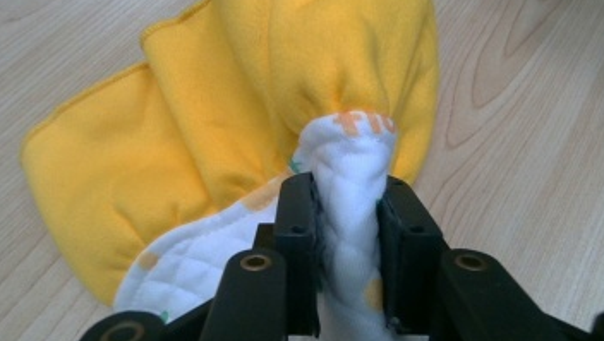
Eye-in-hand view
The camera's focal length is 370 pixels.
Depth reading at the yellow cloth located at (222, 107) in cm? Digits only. 15.7
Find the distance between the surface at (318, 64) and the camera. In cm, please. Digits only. 12.0
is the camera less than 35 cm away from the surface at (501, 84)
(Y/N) Y
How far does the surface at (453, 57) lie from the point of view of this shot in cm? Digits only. 20.0
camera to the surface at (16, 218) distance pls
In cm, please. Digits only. 16.0
